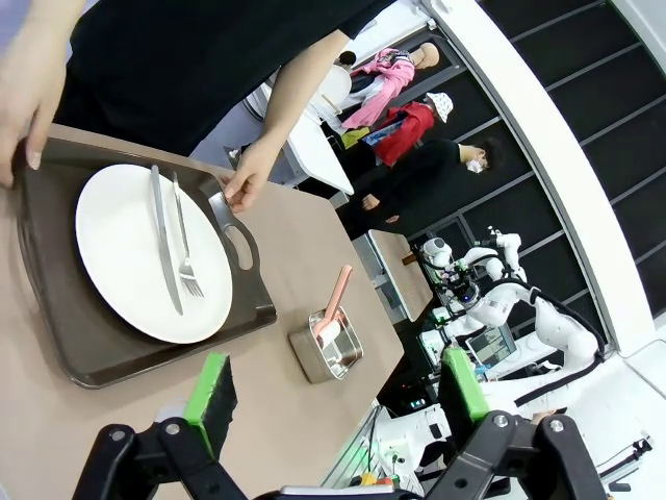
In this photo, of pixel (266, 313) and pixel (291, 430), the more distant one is pixel (266, 313).
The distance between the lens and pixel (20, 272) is 28 centimeters.
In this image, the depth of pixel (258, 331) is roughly 59 centimeters.
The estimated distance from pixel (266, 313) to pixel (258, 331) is 4 centimeters.
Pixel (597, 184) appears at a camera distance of 319 centimeters.
